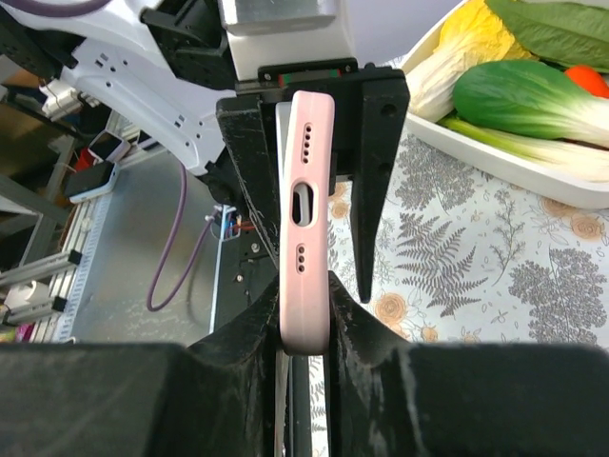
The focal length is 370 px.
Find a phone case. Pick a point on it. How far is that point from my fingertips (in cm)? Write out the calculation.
Where the fingertips would meet: at (303, 281), depth ≈ 14.9 cm
Phone case: at (304, 219), depth ≈ 9.9 cm
Ahead = object depth − fingertip depth = 9.9 − 14.9 = -5.0 cm
Right of the fingertips ≈ 0.1 cm
Down from the fingertips ≈ -2.3 cm
Straight-line distance = √(ahead² + right² + down²) = √((-5.0)² + 0.1² + (-2.3)²) = 5.5 cm
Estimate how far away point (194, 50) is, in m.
0.265
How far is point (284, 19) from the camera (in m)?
0.149
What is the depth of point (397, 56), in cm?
72.5
